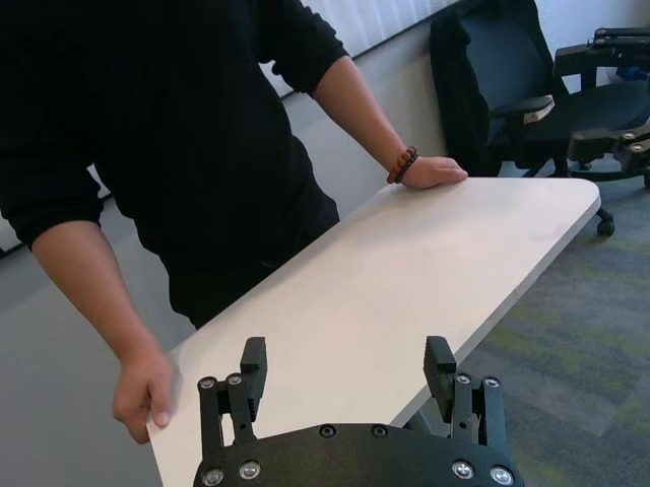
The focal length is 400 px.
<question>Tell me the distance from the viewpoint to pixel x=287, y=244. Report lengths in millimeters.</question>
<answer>756 mm</answer>
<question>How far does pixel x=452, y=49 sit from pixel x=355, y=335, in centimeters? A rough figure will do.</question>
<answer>147 cm</answer>
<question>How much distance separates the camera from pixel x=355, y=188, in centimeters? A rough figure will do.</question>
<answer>159 cm</answer>
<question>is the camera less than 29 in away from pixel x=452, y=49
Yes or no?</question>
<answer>no</answer>
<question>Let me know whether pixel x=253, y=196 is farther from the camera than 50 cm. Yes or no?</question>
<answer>yes</answer>
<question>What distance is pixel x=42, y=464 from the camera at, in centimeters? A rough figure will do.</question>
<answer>115 cm</answer>
